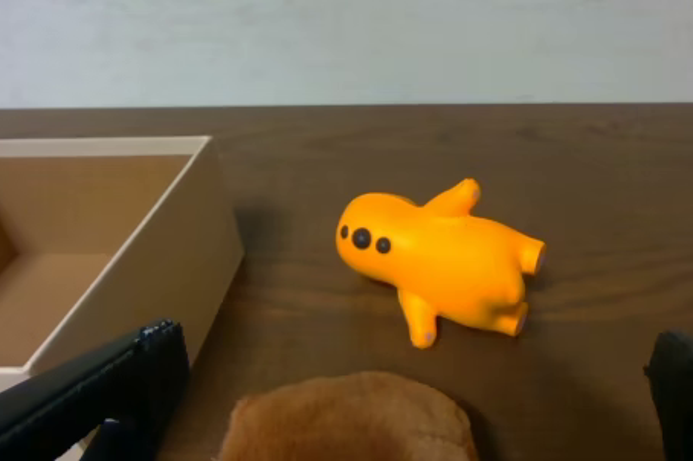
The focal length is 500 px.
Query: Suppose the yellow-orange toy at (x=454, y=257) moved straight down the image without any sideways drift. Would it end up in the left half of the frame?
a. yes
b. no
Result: b.
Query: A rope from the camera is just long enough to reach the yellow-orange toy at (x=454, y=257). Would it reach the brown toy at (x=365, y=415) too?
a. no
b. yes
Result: b.
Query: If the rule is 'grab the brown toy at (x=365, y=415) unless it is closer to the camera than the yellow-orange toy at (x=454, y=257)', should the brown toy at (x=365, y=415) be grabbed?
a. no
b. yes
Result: a.
